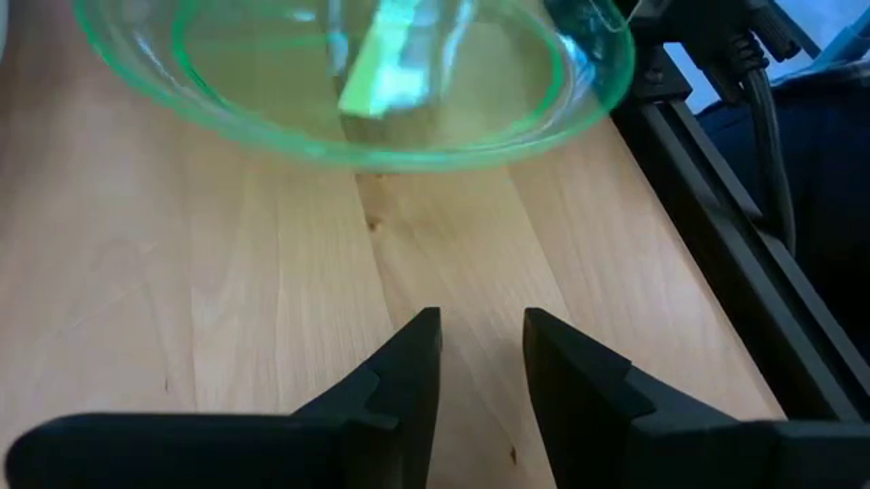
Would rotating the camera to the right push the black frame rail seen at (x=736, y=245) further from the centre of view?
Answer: No.
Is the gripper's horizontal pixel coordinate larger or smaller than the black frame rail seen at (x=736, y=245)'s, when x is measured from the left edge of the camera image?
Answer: Smaller.
